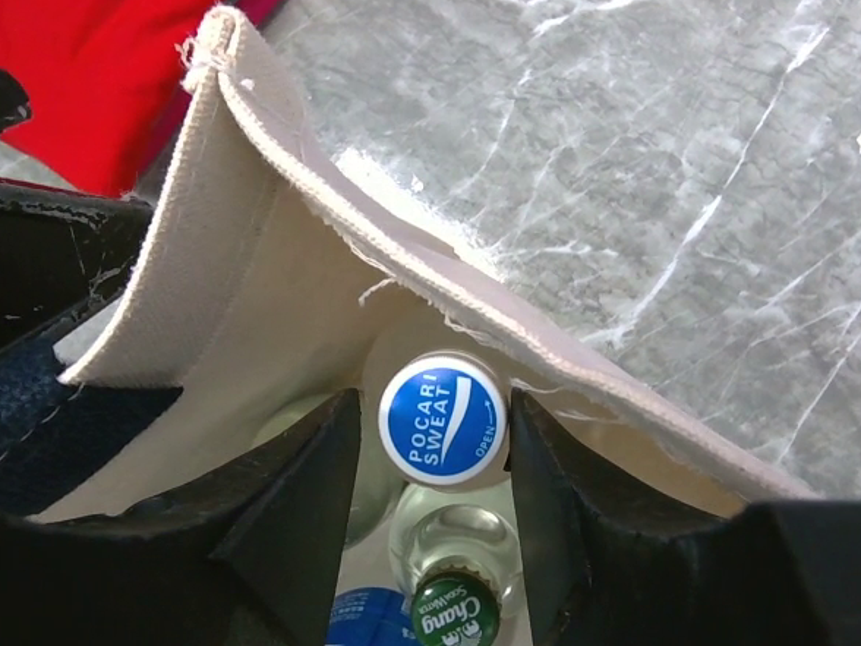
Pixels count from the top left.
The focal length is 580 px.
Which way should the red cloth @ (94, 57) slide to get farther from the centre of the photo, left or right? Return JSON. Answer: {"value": "left"}
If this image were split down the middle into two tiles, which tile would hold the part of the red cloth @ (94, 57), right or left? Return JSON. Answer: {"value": "left"}
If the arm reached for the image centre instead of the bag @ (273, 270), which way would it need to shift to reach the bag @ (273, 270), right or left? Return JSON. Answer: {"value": "left"}
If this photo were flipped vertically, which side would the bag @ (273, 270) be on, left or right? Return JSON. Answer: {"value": "left"}
